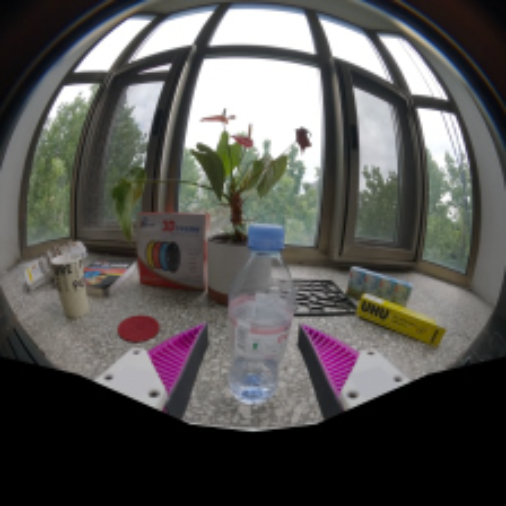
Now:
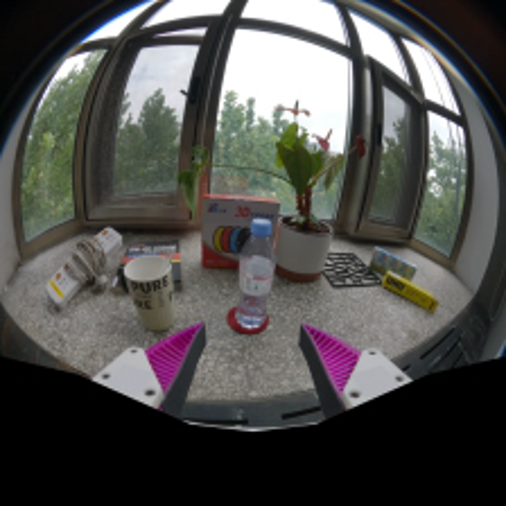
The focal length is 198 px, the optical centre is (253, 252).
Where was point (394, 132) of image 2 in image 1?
[377, 136]
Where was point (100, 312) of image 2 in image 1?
[49, 298]
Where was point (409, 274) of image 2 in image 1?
[403, 297]
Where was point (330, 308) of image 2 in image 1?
hidden
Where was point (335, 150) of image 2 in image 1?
[308, 166]
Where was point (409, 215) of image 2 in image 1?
[412, 233]
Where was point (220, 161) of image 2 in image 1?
[186, 189]
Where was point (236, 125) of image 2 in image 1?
hidden
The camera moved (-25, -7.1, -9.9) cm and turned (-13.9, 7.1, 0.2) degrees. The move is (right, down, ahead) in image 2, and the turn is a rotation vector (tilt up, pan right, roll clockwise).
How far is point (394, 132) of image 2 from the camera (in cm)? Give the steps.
Same point in image 1: (377, 136)
Lens distortion: too large to triangulate
Estimated depth: about 74.0 cm
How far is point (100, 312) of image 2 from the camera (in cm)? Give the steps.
Same point in image 1: (49, 298)
Lens distortion: too large to triangulate
Estimated depth: about 33.4 cm
